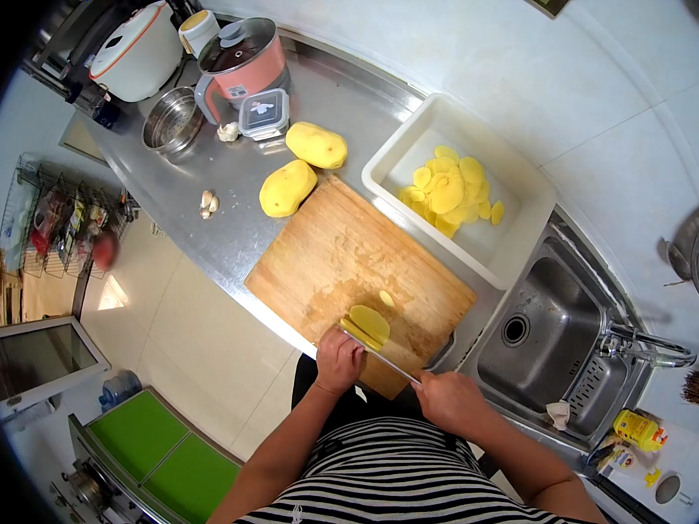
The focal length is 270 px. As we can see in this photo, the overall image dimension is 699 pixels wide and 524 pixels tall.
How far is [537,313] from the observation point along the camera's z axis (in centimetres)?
67.3

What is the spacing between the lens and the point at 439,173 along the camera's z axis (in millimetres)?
461

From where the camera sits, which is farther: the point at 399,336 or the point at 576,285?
the point at 576,285

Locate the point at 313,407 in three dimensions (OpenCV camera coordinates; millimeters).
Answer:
(-64, 235, 391)

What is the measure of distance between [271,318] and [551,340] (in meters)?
0.825

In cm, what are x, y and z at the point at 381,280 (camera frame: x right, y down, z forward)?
(5.5, 3.2, 46.6)

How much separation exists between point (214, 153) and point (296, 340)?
1.392 feet

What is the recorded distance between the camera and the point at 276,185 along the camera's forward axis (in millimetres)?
430

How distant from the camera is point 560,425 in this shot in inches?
18.32

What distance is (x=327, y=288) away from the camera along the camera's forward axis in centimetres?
46.8

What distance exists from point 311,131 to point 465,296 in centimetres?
40.9

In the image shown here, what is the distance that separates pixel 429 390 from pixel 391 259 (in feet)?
0.776

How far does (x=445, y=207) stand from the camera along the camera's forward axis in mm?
454

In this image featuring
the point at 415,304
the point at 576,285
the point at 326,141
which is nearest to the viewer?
the point at 326,141

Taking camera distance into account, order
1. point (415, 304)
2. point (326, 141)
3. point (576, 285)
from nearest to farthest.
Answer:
point (326, 141)
point (415, 304)
point (576, 285)

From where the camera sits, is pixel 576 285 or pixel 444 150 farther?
pixel 576 285

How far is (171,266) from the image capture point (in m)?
1.169

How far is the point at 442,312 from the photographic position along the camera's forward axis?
0.462 meters

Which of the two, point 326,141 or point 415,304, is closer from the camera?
point 326,141

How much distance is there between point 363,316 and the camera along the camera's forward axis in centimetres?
46.1

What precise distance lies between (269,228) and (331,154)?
17.9cm

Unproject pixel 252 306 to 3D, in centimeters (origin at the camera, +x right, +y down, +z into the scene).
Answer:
(-18.5, 8.3, 48.0)

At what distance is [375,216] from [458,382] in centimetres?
30.3
